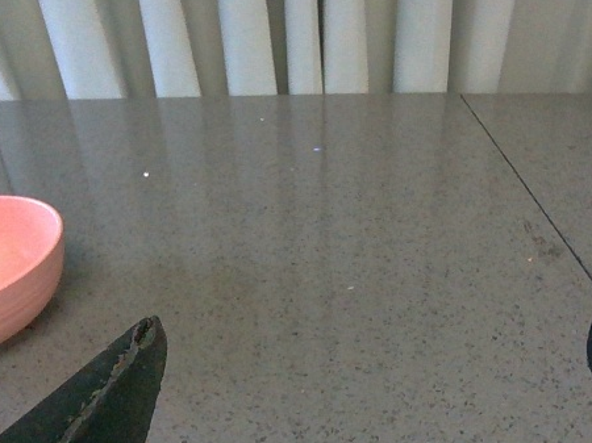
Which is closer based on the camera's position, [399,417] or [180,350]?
[399,417]

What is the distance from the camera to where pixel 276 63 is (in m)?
0.717

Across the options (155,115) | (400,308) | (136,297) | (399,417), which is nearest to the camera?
(399,417)

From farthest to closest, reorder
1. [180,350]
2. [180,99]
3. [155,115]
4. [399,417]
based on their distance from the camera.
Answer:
[180,99] > [155,115] > [180,350] > [399,417]

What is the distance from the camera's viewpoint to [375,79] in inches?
28.35

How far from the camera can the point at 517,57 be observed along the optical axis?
0.704m

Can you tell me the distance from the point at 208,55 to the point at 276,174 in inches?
11.76

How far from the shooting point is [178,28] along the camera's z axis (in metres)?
0.689

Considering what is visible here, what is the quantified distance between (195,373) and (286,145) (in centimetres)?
32.3

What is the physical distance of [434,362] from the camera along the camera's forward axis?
0.299 meters

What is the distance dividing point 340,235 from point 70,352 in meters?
0.206

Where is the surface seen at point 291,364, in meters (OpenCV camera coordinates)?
(-0.002, 0.082, 0.303)

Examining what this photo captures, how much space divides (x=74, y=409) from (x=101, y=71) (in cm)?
73.1

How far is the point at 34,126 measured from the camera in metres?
0.649

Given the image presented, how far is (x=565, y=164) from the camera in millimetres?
505

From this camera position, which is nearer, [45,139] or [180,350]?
[180,350]

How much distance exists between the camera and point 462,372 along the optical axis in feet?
0.956

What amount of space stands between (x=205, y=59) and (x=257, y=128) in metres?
0.179

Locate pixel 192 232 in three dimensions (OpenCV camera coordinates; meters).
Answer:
(-0.083, 0.008, 0.429)

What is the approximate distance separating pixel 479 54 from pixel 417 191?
330mm

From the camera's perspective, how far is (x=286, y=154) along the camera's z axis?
1.810 ft

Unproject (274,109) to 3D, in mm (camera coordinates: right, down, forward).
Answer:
(-27, -143, 669)

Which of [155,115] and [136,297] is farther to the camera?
[155,115]
